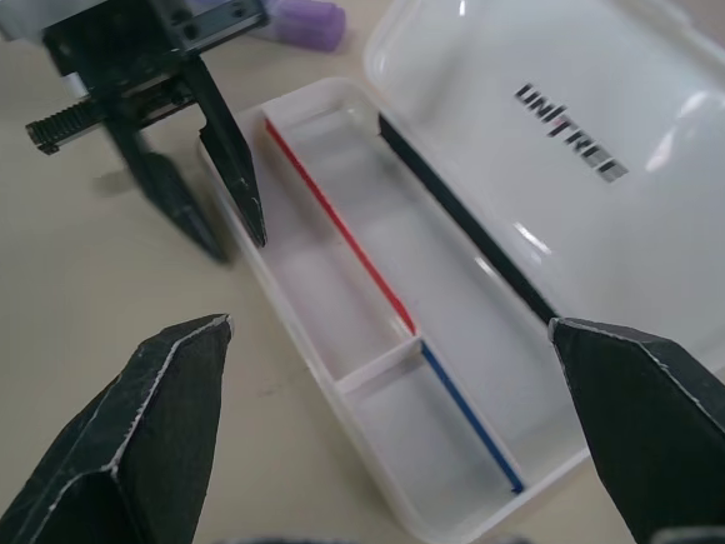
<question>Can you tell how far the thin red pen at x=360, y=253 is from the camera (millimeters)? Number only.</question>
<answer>207</answer>
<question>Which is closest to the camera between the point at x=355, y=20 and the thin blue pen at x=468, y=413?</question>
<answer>thin blue pen at x=468, y=413</answer>
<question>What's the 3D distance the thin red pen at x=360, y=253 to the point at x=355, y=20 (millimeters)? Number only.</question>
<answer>165</answer>
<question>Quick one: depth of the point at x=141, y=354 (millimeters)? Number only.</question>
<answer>73</answer>
